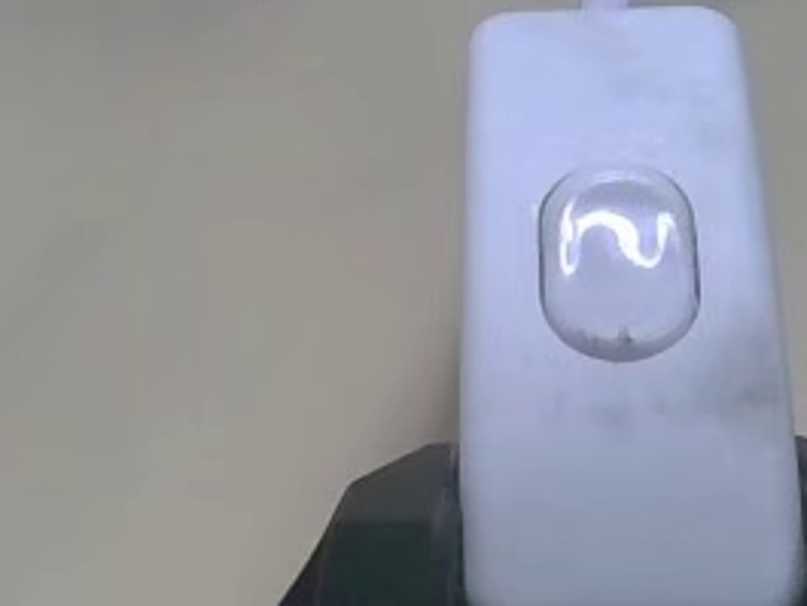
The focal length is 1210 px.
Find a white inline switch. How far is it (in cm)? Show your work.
Pixel: (628, 351)
Edge pixels: (465, 343), (781, 331)
Apparent span = √((781 - 465)² + (343 - 331)²) = 316 px
Actual span ≈ 2.3 cm
Depth = focal length · actual span / apparent span = 1210 · 2.3 / 316 = 8.8 cm
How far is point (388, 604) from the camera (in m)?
0.07
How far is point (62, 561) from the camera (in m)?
0.17
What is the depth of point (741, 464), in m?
0.08
